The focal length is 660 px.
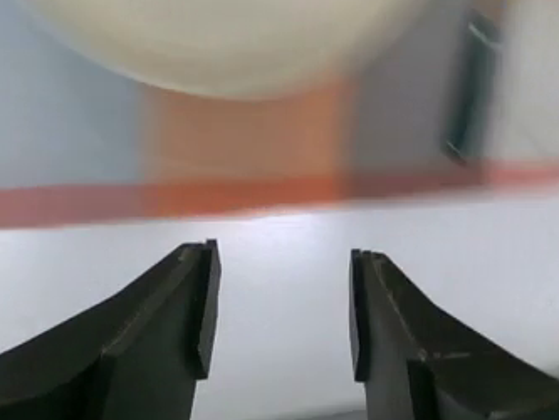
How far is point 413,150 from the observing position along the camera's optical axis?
0.365 metres

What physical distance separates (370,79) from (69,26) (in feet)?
0.485

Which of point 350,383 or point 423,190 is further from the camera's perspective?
point 350,383

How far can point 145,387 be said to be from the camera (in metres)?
0.095

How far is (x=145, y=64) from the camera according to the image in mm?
296

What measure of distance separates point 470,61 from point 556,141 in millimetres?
101

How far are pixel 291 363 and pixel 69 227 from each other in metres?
0.163

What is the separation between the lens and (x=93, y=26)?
0.924ft

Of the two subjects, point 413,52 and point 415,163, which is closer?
point 413,52

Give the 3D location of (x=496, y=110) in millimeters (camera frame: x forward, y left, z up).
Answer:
(370, -124, 57)

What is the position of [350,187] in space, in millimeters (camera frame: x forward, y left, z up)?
(360, -39, 13)

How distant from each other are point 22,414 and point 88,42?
0.825 ft

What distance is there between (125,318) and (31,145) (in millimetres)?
215

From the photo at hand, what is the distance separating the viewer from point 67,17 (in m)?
0.277

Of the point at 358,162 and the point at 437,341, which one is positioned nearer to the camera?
the point at 437,341

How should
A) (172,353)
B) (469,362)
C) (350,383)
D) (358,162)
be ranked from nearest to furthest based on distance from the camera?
(469,362), (172,353), (358,162), (350,383)

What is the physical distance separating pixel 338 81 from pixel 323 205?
2.87 inches

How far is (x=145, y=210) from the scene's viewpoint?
326 mm

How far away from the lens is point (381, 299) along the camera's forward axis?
0.111 meters

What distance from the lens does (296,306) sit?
0.392m

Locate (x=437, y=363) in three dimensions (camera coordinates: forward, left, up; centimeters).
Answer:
(8.2, -2.0, -1.9)

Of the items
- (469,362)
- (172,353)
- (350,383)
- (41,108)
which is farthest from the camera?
(350,383)

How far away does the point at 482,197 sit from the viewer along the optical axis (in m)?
0.409
